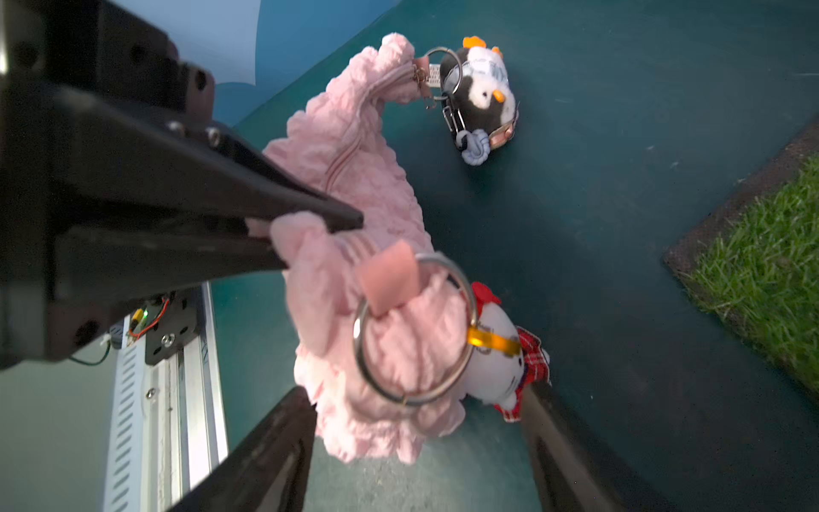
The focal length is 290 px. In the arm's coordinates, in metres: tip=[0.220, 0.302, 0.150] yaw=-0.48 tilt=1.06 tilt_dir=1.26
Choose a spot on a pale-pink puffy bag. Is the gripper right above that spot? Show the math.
Pale-pink puffy bag: at (355, 146)
Where the gripper would land: (465, 428)
Offset right in the picture ≈ -0.039 m
Offset up in the picture ≈ 0.140 m
Picture right, in the arm's axes = (cos(yaw), sin(yaw)) = (cos(-0.48), sin(-0.48)) = (0.887, -0.462)
Picture up, in the arm's axes = (-sin(yaw), cos(yaw)) = (0.462, 0.887)
Move = offset right · picture right + offset up · picture up = -0.039 · (0.887, -0.462) + 0.140 · (0.462, 0.887) = (0.030, 0.142) m
Goal = tip + move = (0.220, 0.302) + (0.030, 0.142) = (0.250, 0.444) m
Length of the move = √(0.030² + 0.142²) = 0.145 m
Lined up (within 0.02 m)? 0.145 ≥ 0.02, so no
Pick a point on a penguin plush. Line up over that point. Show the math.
Penguin plush: at (483, 88)
Where the gripper would land: (465, 428)
Offset right in the picture ≈ 0.051 m
Offset up in the picture ≈ 0.252 m
Picture right, in the arm's axes = (cos(yaw), sin(yaw)) = (cos(-0.48), sin(-0.48)) = (0.887, -0.462)
Picture up, in the arm's axes = (-sin(yaw), cos(yaw)) = (0.462, 0.887)
Move = offset right · picture right + offset up · picture up = 0.051 · (0.887, -0.462) + 0.252 · (0.462, 0.887) = (0.162, 0.200) m
Goal = tip + move = (0.220, 0.302) + (0.162, 0.200) = (0.382, 0.502) m
Length of the move = √(0.162² + 0.200²) = 0.257 m
Already lined up (within 0.02 m)? 0.257 ≥ 0.02, so no
